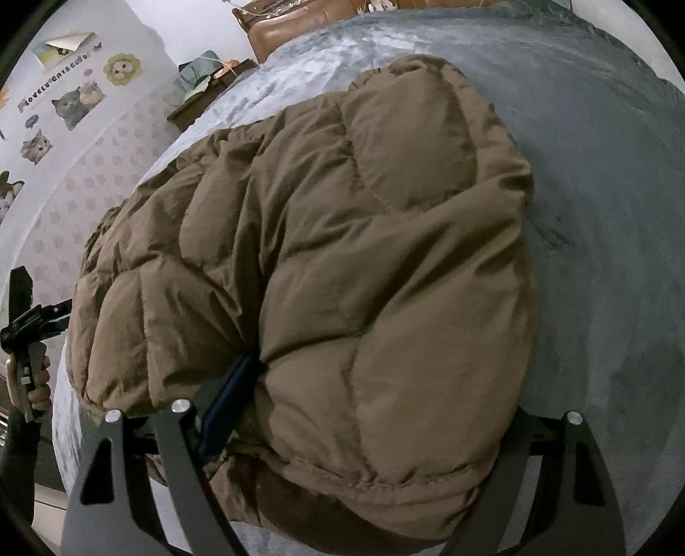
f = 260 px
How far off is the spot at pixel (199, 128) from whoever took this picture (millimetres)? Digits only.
654
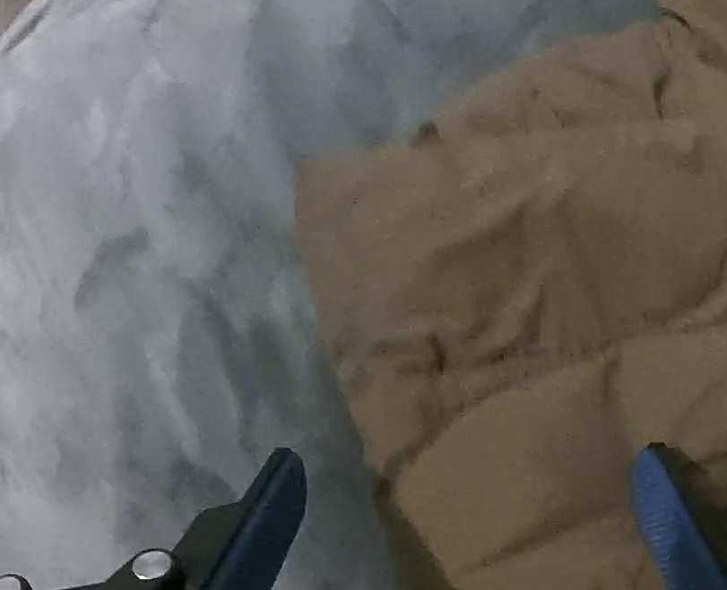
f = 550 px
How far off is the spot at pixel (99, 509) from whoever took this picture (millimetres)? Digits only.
199
